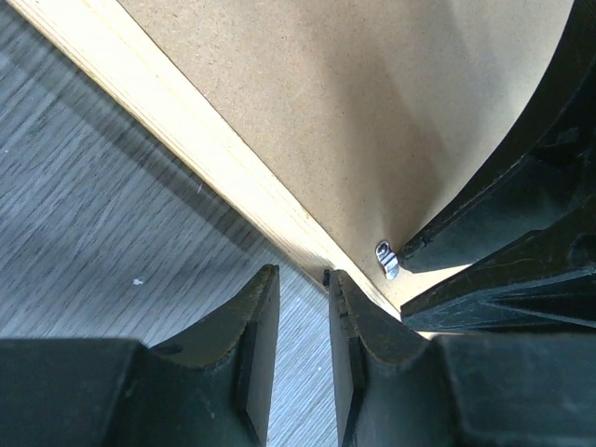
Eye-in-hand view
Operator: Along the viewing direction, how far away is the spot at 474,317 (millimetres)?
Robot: Looks like 145 mm.
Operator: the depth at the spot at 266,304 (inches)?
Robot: Around 4.3 in.
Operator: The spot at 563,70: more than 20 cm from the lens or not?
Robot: No
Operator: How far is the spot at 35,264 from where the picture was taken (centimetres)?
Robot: Its depth is about 11.4 cm.
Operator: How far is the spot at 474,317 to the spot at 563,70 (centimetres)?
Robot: Close to 8.6 cm.
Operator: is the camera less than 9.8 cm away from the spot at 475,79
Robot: No
